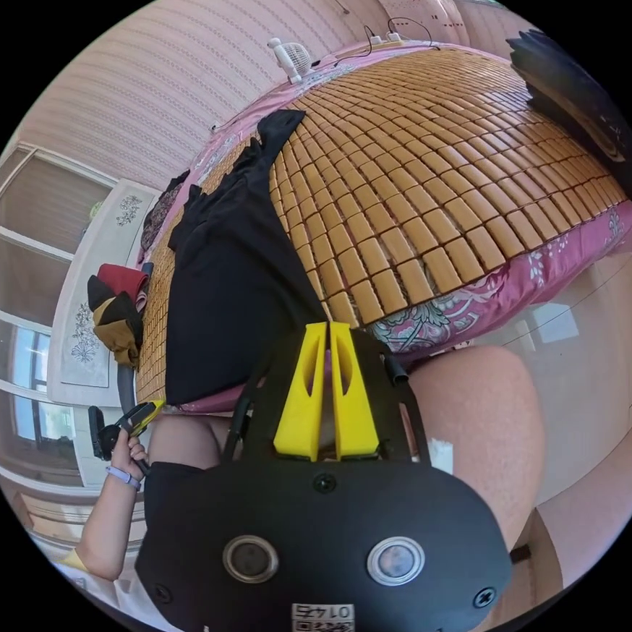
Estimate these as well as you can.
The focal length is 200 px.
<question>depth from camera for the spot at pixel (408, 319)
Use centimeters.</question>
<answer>22.8</answer>
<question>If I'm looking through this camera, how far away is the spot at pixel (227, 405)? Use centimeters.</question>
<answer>42.3</answer>
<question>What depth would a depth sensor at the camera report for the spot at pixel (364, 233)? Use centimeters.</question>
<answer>25.4</answer>
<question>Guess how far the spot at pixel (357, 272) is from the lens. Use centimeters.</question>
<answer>24.6</answer>
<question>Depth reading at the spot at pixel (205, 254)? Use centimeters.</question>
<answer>48.8</answer>
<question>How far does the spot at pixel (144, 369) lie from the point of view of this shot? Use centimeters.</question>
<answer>69.1</answer>
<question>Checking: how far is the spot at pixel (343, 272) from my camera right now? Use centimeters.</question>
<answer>25.9</answer>
